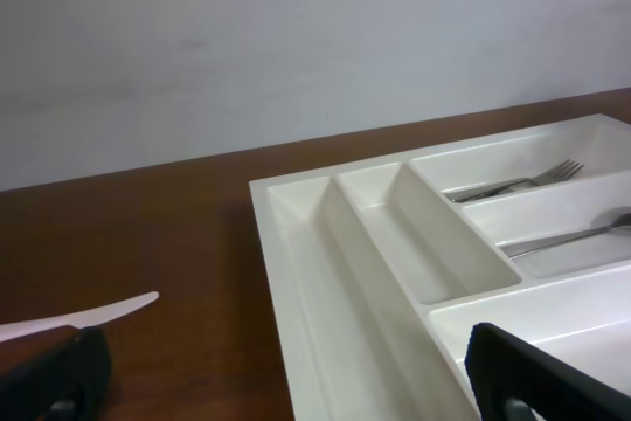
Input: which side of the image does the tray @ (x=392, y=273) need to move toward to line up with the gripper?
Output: left
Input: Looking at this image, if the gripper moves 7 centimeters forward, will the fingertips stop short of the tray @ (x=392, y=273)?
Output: yes
